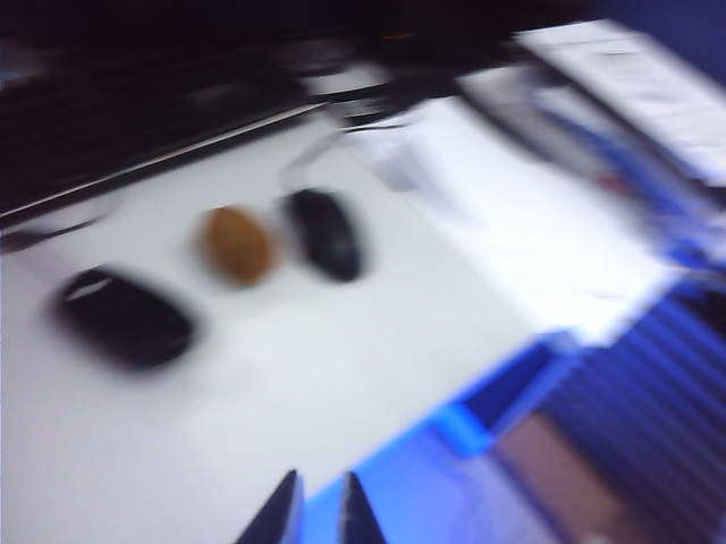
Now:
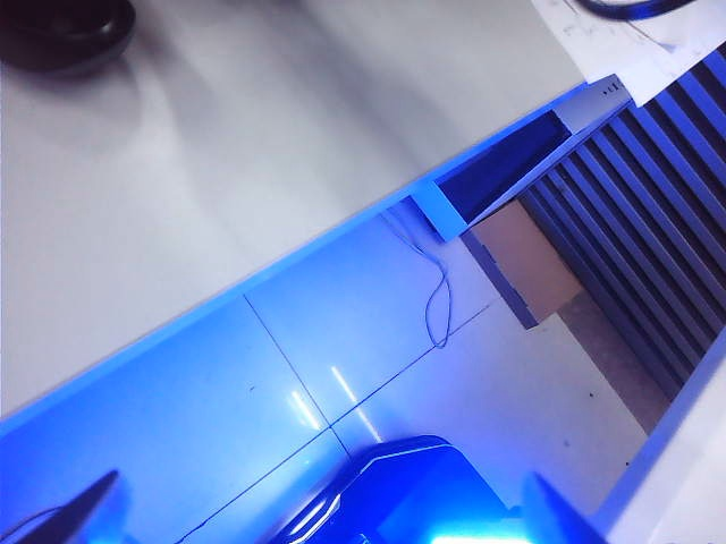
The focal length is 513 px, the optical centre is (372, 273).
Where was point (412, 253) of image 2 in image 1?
[440, 474]
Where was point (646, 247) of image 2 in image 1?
[676, 457]
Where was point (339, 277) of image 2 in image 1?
hidden
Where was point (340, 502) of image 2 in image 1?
out of view
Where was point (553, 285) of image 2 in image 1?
[591, 502]
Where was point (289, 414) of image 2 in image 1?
out of view
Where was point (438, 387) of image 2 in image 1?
out of view
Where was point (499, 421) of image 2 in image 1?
out of view
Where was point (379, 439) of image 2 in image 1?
out of view
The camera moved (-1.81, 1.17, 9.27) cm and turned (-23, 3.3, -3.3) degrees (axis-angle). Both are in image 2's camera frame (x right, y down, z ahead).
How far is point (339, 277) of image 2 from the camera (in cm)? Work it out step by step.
Same point in image 1: hidden, so can't triangulate
Depth by eye: about 109.7 cm
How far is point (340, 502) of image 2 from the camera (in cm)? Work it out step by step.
Same point in image 1: out of view, so can't triangulate
Depth by eye: about 89.8 cm
